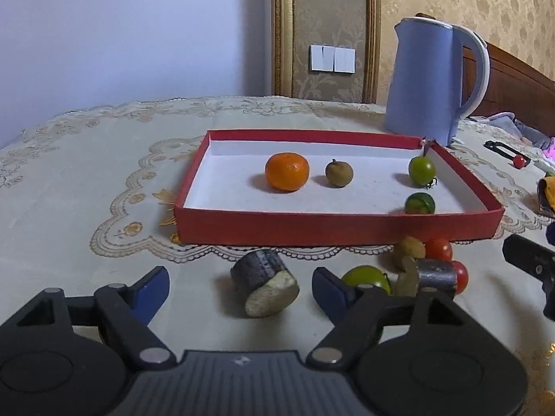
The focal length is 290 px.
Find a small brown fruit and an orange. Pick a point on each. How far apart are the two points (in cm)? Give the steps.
Small brown fruit: at (339, 173), depth ≈ 29.3 cm
Orange: at (286, 171), depth ≈ 28.3 cm
Difference in the image plane ≈ 5.8 cm
Depth difference = 29.3 - 28.3 = 1.0 cm
Distance = √(difference in the image plane² + depth difference²) = √(5.8² + 1.0²) = 5.9 cm
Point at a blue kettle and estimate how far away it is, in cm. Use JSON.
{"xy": [423, 81], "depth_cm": 40.6}
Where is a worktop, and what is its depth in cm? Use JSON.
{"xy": [53, 187], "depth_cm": 32.2}
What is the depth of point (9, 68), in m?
0.754
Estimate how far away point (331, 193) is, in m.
0.293
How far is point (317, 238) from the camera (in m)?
0.220
